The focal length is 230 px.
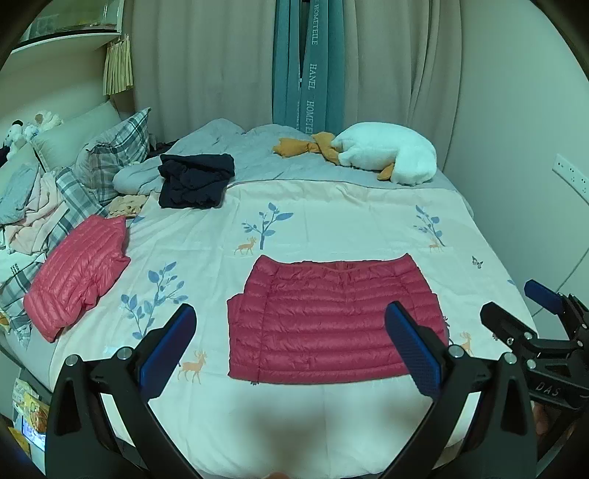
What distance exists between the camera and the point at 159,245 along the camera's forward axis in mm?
634

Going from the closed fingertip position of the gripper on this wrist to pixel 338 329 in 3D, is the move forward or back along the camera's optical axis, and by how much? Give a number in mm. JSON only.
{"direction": "forward", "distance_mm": 238}

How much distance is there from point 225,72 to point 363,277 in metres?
1.42

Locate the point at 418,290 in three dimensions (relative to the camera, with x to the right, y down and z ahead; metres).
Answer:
(0.280, 0.114, 0.436)

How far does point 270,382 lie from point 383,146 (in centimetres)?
91.1

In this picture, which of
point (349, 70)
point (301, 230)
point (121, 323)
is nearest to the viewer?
point (121, 323)

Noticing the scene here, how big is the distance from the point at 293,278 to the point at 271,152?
0.79 metres

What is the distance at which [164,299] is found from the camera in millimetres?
488

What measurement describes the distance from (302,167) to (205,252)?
0.54 metres

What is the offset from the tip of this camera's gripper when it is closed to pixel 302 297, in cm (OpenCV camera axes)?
(2.0, 7.7, 29.5)

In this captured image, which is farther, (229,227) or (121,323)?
(229,227)

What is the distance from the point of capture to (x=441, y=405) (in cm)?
4.1

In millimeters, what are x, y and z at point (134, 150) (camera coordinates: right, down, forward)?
(-886, -502, 972)

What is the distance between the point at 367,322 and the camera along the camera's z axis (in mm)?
374

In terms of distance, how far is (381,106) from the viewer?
1.23 meters

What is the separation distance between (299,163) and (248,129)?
0.69 metres

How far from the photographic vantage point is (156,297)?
49.2 cm

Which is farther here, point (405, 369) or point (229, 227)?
point (229, 227)

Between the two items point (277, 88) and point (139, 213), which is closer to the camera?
point (139, 213)

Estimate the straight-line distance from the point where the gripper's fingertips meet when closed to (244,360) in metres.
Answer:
0.28

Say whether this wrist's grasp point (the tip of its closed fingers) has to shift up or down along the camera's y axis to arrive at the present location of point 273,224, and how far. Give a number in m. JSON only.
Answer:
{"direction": "up", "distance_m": 0.083}

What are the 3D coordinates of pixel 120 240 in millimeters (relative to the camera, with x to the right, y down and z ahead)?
(-548, 2, 573)

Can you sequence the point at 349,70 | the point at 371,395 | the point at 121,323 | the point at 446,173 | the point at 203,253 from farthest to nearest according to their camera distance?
the point at 446,173 > the point at 349,70 > the point at 203,253 > the point at 121,323 > the point at 371,395

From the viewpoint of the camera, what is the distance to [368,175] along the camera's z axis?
90.2cm

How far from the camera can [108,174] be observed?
2.469ft

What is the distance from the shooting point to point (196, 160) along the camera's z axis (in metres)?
0.76

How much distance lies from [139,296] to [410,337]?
2.026ft
